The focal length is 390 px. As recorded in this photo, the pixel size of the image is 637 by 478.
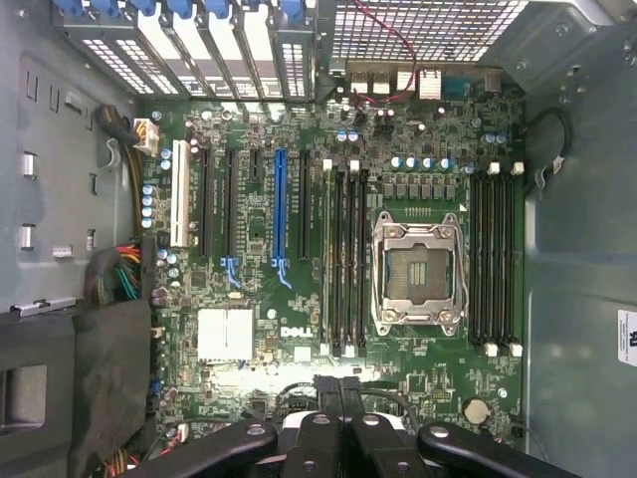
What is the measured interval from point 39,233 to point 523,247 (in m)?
0.35

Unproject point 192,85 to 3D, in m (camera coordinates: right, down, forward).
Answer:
(-0.098, -0.125, 0.306)

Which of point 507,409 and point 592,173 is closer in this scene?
point 592,173

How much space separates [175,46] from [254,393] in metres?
0.27

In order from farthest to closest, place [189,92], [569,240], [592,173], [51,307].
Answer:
[189,92] → [569,240] → [592,173] → [51,307]

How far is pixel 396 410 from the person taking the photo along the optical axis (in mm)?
326

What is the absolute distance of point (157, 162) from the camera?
33.2 cm

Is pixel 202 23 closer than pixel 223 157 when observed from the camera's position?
Yes

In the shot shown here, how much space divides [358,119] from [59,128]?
212 millimetres

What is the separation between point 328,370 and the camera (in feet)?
1.08

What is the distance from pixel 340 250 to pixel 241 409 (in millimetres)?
158

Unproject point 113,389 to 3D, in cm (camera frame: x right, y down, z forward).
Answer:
(-13.2, 9.5, 25.2)

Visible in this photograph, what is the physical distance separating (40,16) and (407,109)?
261mm

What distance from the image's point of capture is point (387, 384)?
0.33m

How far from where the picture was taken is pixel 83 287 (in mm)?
261

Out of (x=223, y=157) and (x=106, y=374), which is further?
(x=223, y=157)

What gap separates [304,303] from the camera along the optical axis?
332 mm

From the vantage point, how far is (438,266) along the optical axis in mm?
331

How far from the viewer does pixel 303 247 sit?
331 millimetres

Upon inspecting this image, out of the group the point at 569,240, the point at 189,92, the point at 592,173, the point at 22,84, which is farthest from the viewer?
the point at 189,92

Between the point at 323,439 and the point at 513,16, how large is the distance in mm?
268

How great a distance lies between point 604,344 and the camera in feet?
0.80

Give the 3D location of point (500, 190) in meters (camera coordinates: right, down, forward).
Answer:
(0.155, -0.045, 0.332)
